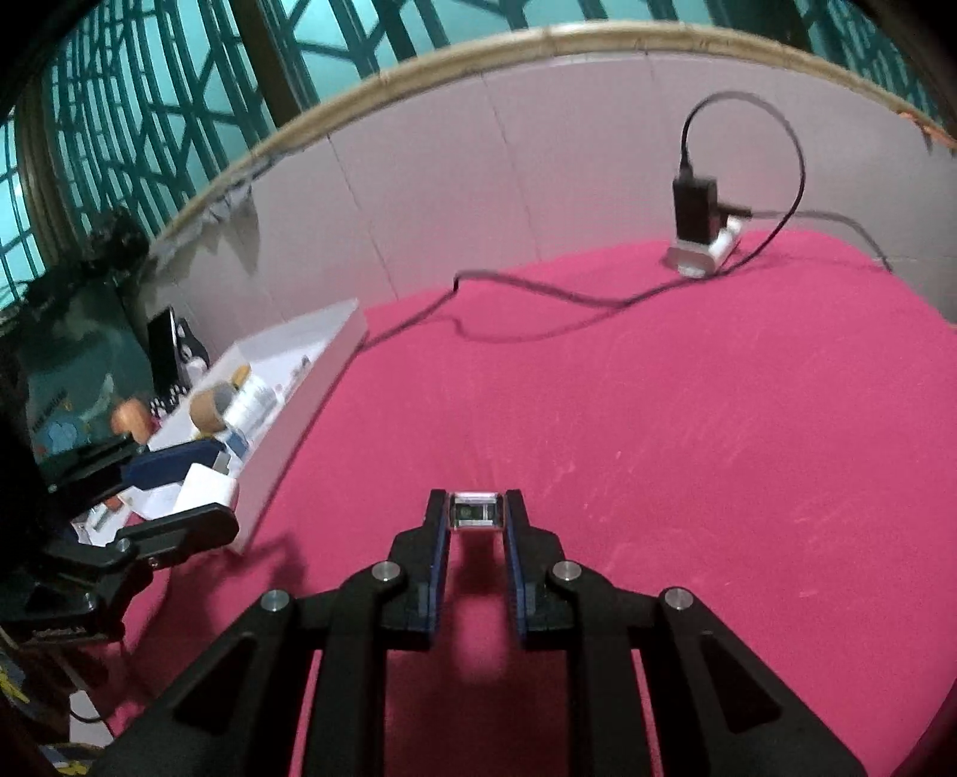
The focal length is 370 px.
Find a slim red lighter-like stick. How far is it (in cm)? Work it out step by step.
Pixel: (474, 511)
Endpoints: (477, 492), (477, 529)
Apparent size = 529 - 492 = 37 px
Physical size ~ 1.2 cm
Depth = focal length * physical size / apparent size = 370 * 1.2 / 37 = 12.0 cm
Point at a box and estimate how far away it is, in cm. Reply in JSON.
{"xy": [317, 383], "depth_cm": 32.2}
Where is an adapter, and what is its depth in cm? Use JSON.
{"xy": [207, 489], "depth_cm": 12.2}
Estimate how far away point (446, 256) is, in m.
0.44
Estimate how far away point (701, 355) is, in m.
0.23
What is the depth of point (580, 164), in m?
0.34
